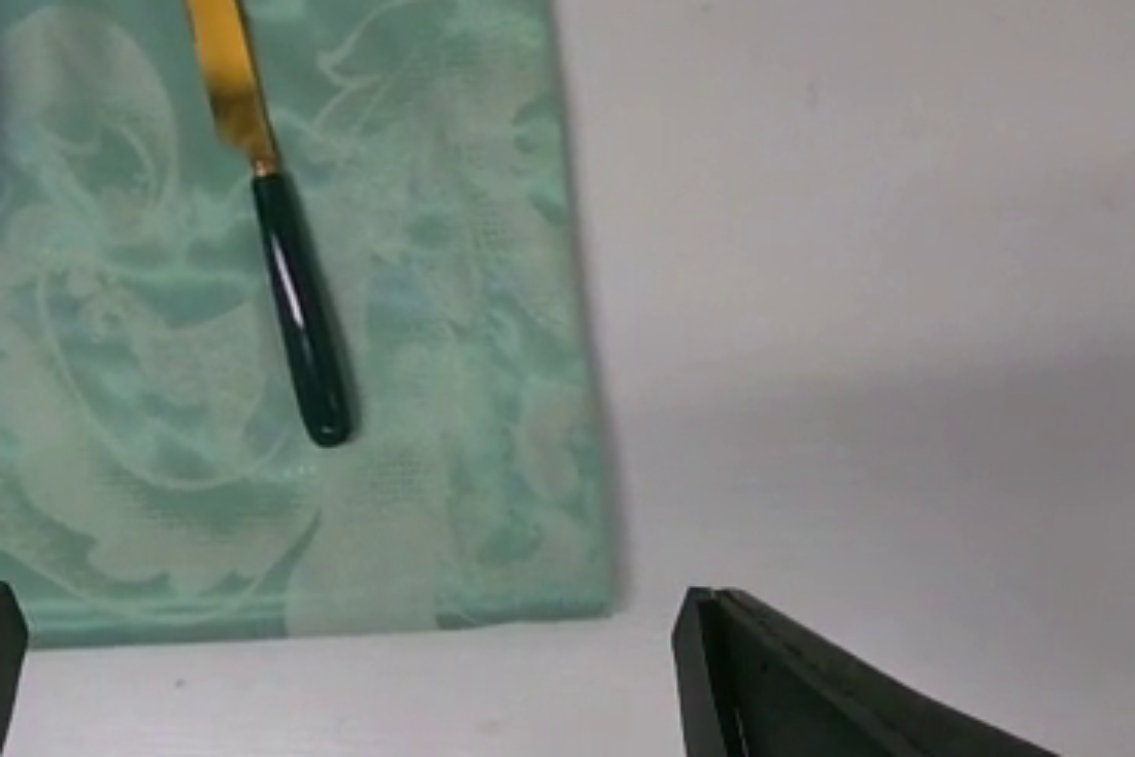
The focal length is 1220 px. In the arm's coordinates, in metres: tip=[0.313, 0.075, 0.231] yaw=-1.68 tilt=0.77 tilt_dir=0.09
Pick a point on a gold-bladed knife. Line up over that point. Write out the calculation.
Gold-bladed knife: at (227, 66)
Spot straight below the gripper: (509, 438)
Error right in the image ≈ -0.082 m
Error up in the image ≈ 0.107 m
Image right, in the arm's axes = (cos(yaw), sin(yaw)) = (cos(-1.68), sin(-1.68)) = (-0.109, -0.994)
Image up, in the arm's axes = (-sin(yaw), cos(yaw)) = (0.994, -0.109)
Move = error right · image right + error up · image up = -0.082 · (-0.109, -0.994) + 0.107 · (0.994, -0.109) = (0.115, 0.070) m
Goal = tip + move = (0.313, 0.075) + (0.115, 0.070) = (0.428, 0.145) m
Length of the move = √(0.115² + 0.070²) = 0.135 m
Lined up before the move (within 0.02 m)? 0.135 ≥ 0.02, so no
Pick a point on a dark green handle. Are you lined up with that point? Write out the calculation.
Dark green handle: at (310, 341)
Spot straight below the gripper: (509, 438)
Error right in the image ≈ -0.057 m
Error up in the image ≈ 0.028 m
Image right, in the arm's axes = (cos(yaw), sin(yaw)) = (cos(-1.68), sin(-1.68)) = (-0.109, -0.994)
Image up, in the arm's axes = (-sin(yaw), cos(yaw)) = (0.994, -0.109)
Move = error right · image right + error up · image up = -0.057 · (-0.109, -0.994) + 0.028 · (0.994, -0.109) = (0.034, 0.054) m
Goal = tip + move = (0.313, 0.075) + (0.034, 0.054) = (0.347, 0.129) m
Length of the move = √(0.034² + 0.054²) = 0.064 m
Lined up (within 0.02 m)? 0.064 ≥ 0.02, so no
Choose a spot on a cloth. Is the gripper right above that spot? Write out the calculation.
Cloth: at (57, 418)
Spot straight below the gripper: (509, 438)
Error right in the image ≈ -0.140 m
Error up in the image ≈ 0.003 m
Image right, in the arm's axes = (cos(yaw), sin(yaw)) = (cos(-1.68), sin(-1.68)) = (-0.109, -0.994)
Image up, in the arm's axes = (-sin(yaw), cos(yaw)) = (0.994, -0.109)
Move = error right · image right + error up · image up = -0.140 · (-0.109, -0.994) + 0.003 · (0.994, -0.109) = (0.018, 0.139) m
Goal = tip + move = (0.313, 0.075) + (0.018, 0.139) = (0.331, 0.214) m
Length of the move = √(0.018² + 0.139²) = 0.140 m
Lined up (within 0.02 m)? 0.140 ≥ 0.02, so no
